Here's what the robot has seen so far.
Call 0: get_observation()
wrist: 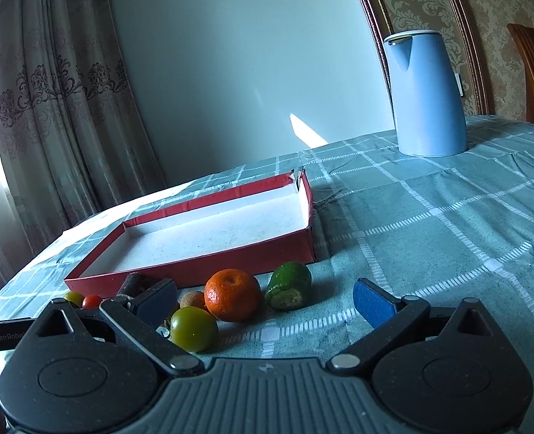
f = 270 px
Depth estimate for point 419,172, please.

Looks like 35.8 centimeters.

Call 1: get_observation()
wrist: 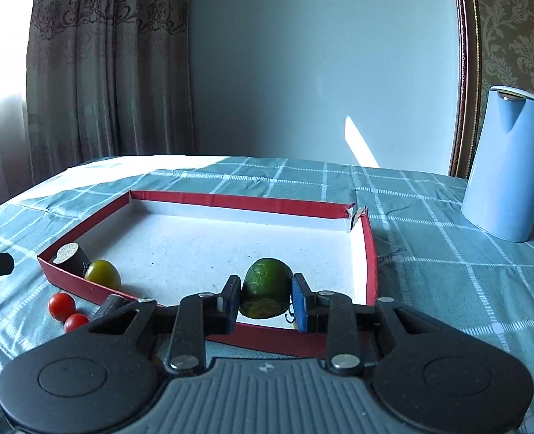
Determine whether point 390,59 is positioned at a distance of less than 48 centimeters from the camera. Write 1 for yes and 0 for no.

0

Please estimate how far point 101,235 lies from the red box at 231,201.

I'd say 17.7 centimeters.

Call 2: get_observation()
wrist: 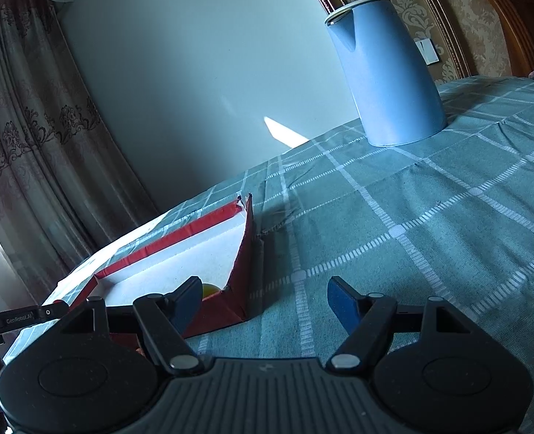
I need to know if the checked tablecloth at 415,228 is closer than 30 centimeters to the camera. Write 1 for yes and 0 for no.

1

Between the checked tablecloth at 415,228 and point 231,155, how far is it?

About 105.2 centimeters apart.

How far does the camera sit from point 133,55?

I'd estimate 103.1 centimeters.

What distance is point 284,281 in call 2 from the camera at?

Estimated at 22.4 centimeters.

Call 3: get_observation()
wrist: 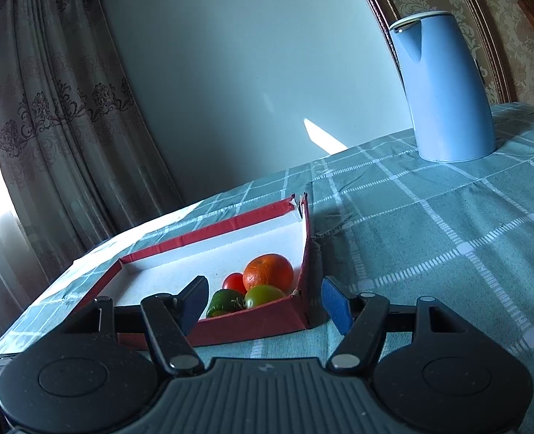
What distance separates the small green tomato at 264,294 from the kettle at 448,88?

Roughly 35.7 centimeters in a straight line.

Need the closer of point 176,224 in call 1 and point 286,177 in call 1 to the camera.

Pretty sure it's point 176,224 in call 1.

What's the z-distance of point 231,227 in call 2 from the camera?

Point 231,227 in call 2 sits about 37.0 centimeters away.

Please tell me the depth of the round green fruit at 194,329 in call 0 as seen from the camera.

Depth: 17.0 centimeters.

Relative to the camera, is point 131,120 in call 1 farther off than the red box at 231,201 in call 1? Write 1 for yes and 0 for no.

1

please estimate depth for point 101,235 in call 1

I'd estimate 30.5 centimeters.

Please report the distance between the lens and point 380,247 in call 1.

It's roughly 29.2 centimeters from the lens.

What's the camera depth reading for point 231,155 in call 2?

117.4 centimeters from the camera.

